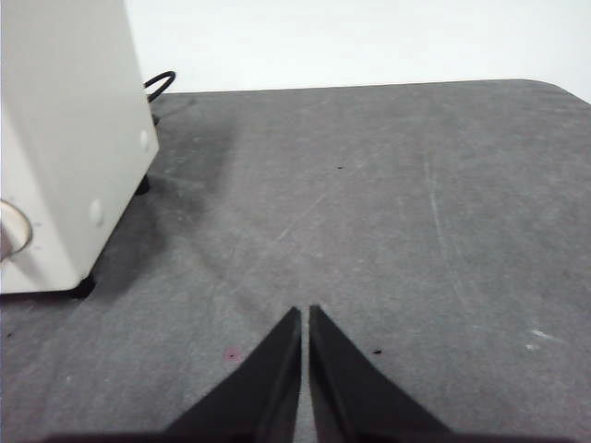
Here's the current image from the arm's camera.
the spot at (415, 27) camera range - 630 mm
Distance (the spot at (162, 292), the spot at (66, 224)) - 79 mm
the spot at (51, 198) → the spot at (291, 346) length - 199 mm
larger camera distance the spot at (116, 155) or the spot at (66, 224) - the spot at (116, 155)
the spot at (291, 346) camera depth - 95 mm
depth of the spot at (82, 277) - 264 mm
